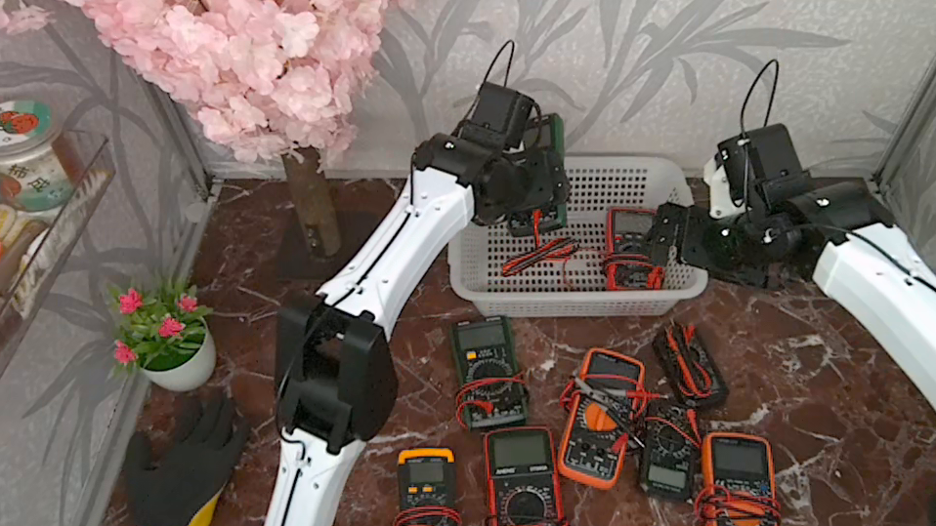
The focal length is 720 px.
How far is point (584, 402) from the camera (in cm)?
91.3
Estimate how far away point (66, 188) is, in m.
0.753
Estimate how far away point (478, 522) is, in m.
0.860
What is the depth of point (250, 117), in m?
0.715
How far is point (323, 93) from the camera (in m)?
0.743
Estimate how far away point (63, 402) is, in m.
0.914
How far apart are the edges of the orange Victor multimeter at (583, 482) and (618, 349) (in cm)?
17.7
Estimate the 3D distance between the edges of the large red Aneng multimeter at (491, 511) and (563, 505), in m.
0.085
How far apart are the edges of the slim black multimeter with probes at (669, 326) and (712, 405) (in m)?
0.117
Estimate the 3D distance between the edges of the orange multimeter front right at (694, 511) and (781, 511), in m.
0.098
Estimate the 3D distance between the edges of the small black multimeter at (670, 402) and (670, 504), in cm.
12.0
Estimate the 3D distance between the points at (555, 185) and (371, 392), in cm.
38.7
